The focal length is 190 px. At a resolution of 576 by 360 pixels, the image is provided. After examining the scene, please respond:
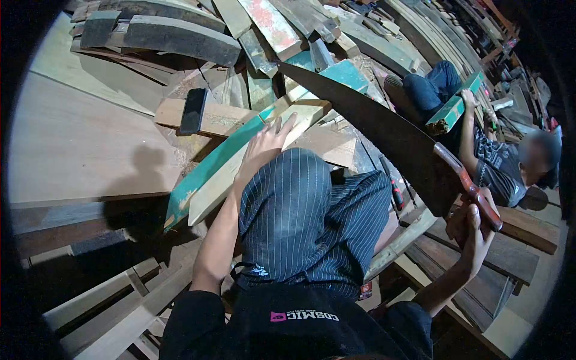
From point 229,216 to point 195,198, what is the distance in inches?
7.93

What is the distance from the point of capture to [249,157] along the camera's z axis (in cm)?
33.6

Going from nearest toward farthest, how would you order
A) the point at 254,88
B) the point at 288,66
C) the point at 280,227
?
the point at 280,227, the point at 288,66, the point at 254,88

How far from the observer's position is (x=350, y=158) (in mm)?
544

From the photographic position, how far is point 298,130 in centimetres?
35.9

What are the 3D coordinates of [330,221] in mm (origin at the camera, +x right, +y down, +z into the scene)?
(108, 122, 510)

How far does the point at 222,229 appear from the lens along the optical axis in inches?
12.20

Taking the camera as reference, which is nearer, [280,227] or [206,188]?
[280,227]

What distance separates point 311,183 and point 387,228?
1.681 ft

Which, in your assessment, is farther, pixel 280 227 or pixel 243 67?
pixel 243 67

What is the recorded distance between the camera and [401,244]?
0.552m

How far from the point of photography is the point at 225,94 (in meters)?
0.670

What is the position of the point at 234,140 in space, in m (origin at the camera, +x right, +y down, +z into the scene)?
(-0.152, -0.100, 0.465)

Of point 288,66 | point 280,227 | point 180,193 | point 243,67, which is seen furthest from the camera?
point 243,67

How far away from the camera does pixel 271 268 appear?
1.098 feet

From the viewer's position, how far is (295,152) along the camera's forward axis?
0.283 metres

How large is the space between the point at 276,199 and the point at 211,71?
0.728m

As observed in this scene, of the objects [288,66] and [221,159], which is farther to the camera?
[221,159]

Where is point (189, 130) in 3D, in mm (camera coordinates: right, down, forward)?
(-340, -160, 531)

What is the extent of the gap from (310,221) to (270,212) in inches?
2.55

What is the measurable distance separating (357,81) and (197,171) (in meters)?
0.512

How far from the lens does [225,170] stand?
1.466 ft

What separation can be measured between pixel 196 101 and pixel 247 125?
0.845 ft
